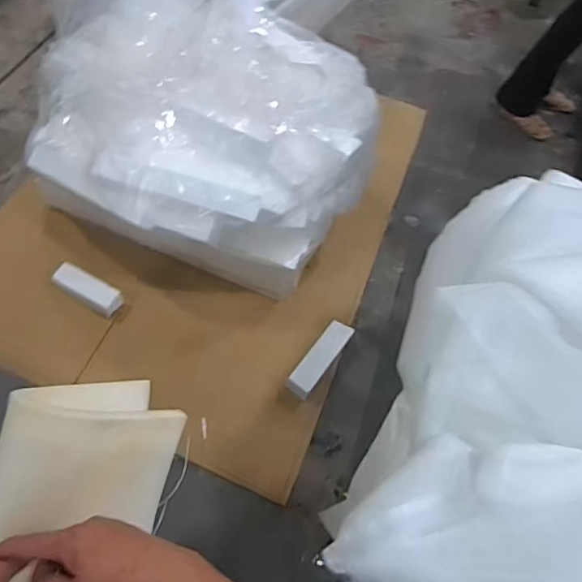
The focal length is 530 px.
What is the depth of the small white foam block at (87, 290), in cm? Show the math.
Opposite edges: (55, 271), (121, 308)
Real size ≈ 23.4 cm
Size in pixels = sqrt((121 - 55)^2 + (308 - 271)^2) = 76 px
Distance from the camera = focal length * real size / size in pixels = 530 * 23.4 / 76 = 163.2 cm
